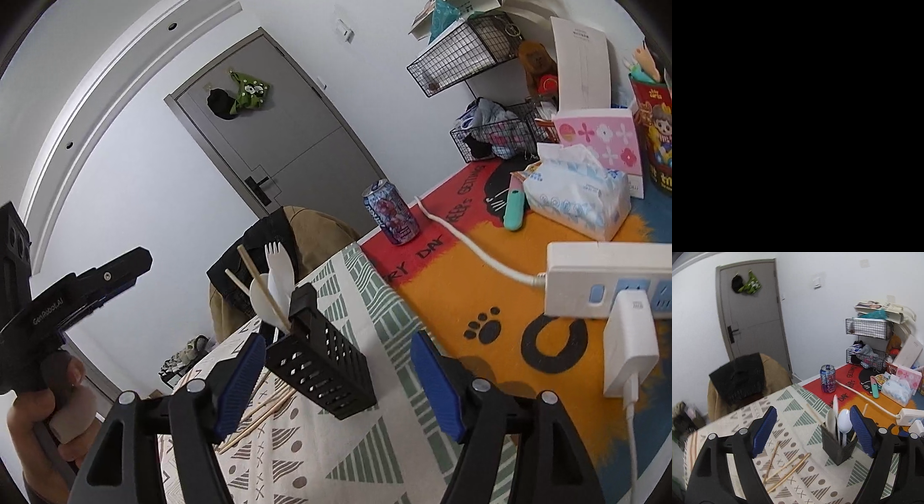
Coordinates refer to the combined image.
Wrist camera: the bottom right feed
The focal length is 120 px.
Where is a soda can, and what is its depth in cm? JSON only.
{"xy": [828, 379], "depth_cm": 47.8}
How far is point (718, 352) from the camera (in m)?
1.168
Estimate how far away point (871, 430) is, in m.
0.081
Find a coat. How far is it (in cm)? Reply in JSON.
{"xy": [745, 383], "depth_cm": 51.3}
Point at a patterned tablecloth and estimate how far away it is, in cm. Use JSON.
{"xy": [793, 407], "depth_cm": 45.1}
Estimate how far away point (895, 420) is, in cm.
33.6
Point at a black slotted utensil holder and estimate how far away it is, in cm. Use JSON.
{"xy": [837, 443], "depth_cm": 19.3}
